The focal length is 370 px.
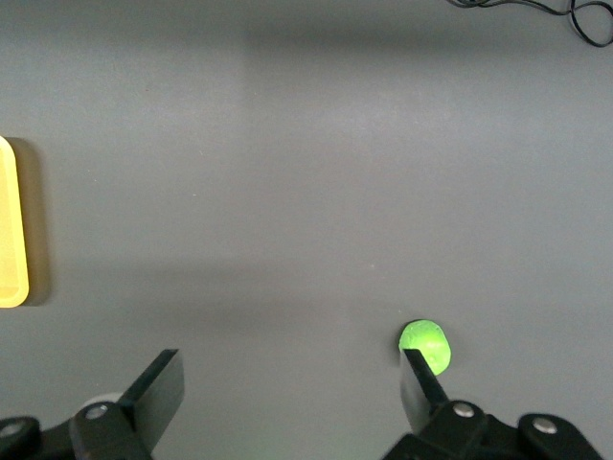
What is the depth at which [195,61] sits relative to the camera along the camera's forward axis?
20.52 inches

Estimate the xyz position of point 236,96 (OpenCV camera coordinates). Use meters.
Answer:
(-0.104, -0.193, 0.529)

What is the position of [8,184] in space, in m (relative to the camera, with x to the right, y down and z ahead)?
(-0.446, -0.070, 0.544)

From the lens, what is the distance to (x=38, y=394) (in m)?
0.62

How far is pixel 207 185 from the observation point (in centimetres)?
55.1

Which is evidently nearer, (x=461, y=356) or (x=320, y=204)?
(x=320, y=204)

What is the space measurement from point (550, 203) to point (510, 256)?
3.78 inches

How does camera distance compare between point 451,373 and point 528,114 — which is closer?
point 528,114

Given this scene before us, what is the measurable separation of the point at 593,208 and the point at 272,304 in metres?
0.51

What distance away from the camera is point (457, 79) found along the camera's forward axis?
52.1cm

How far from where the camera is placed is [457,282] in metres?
0.57

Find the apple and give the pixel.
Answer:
[423,346]

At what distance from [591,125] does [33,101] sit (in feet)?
2.65

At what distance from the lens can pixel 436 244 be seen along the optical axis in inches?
22.16

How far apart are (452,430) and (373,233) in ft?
1.55

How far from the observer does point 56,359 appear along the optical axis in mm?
605

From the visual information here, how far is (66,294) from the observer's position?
585mm

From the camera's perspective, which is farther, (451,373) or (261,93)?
(451,373)
